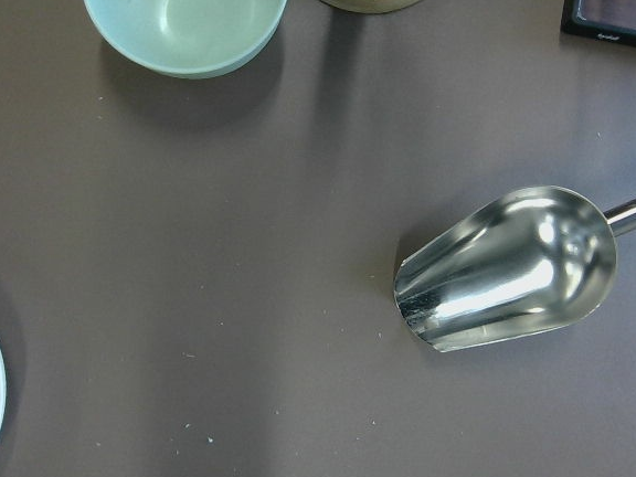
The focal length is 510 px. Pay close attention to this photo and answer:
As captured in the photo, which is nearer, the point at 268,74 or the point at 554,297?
the point at 554,297

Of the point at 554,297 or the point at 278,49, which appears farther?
the point at 278,49

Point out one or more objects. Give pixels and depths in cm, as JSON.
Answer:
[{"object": "metal scoop", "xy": [507, 264], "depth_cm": 36.5}, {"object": "green bowl", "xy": [184, 17], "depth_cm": 38.1}]

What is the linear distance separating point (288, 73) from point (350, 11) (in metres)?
0.07

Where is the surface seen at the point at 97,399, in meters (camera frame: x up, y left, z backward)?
(-0.117, 0.160, -0.375)

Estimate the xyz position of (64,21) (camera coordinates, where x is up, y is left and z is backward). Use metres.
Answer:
(0.164, 0.191, -0.389)

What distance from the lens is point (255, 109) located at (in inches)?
15.23

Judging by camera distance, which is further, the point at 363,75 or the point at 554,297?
the point at 363,75

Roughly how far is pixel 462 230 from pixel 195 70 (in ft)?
0.71

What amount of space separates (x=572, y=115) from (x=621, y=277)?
0.13 meters

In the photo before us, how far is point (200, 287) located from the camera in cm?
37.9

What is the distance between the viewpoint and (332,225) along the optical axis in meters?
0.38

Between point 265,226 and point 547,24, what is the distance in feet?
0.88

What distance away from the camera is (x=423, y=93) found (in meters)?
0.39

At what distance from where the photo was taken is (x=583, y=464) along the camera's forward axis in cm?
37.4

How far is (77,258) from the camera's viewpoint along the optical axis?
380 millimetres

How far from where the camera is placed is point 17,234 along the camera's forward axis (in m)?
0.38

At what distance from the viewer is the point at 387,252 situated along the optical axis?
1.253ft
